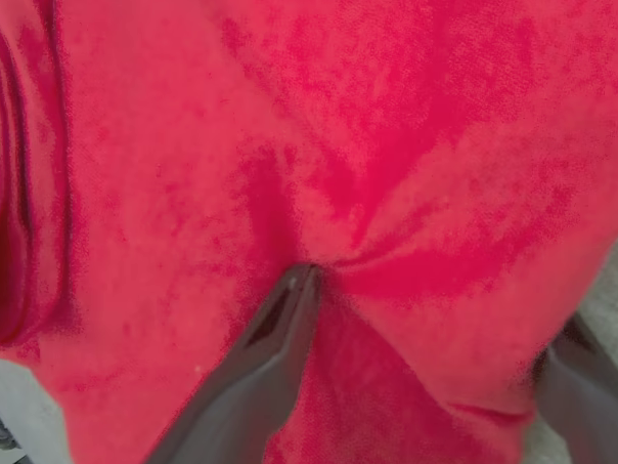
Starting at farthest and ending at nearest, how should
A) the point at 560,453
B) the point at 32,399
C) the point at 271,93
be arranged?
the point at 32,399
the point at 271,93
the point at 560,453

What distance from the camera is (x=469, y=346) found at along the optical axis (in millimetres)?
84

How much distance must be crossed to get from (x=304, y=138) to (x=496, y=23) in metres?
0.04

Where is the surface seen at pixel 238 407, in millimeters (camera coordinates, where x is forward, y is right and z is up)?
(74, -10, -25)

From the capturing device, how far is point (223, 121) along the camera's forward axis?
0.12m

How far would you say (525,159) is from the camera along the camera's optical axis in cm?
7.8

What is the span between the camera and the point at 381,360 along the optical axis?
10.2 centimetres

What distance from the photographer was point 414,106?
9.1cm

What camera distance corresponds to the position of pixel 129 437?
5.93 inches

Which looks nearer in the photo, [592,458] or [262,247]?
[592,458]

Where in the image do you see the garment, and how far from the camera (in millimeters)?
(359, 73), 98 millimeters

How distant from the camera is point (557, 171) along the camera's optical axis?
0.07 m

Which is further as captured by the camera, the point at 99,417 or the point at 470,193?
the point at 99,417

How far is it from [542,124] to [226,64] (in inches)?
2.86

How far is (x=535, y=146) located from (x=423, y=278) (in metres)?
0.03

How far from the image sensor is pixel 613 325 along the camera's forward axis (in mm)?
76

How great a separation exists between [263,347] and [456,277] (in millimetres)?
35

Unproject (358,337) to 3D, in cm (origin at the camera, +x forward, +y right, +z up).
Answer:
(10.5, 1.0, -2.2)
